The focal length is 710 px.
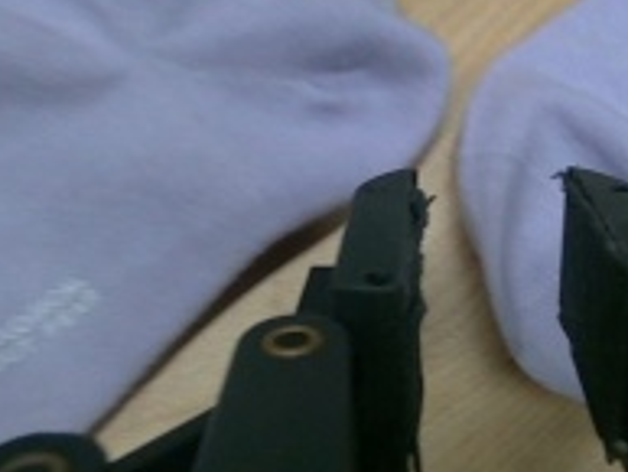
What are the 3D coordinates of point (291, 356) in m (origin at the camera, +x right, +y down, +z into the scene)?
(-0.002, 0.011, 0.070)

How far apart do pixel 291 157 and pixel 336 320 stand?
0.06 m

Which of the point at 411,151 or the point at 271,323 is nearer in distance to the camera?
the point at 271,323

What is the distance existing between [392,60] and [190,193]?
4.5 centimetres

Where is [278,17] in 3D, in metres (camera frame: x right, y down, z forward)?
(-0.007, -0.043, 0.137)

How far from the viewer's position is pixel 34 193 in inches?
5.12

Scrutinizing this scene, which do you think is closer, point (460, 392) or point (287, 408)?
point (287, 408)

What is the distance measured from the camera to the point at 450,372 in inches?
4.69

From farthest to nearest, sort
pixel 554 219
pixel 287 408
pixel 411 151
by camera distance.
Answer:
pixel 411 151, pixel 554 219, pixel 287 408

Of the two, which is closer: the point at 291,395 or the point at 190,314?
the point at 291,395

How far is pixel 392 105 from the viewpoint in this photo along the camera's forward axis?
5.13 inches

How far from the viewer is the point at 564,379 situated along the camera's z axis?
0.12m

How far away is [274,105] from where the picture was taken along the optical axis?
5.30 inches

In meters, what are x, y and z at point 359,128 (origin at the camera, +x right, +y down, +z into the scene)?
(0.009, -0.020, 0.130)

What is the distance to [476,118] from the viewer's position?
0.13 m

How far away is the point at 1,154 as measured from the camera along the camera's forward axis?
0.13m

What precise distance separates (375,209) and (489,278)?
3.4 cm

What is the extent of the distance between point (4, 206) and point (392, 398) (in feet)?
0.28

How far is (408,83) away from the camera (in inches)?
5.13

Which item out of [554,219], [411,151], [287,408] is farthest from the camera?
[411,151]

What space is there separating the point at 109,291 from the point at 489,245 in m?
0.06

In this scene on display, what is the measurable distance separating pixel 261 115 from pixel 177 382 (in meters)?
0.05

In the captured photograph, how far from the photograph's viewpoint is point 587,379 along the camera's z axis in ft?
0.27
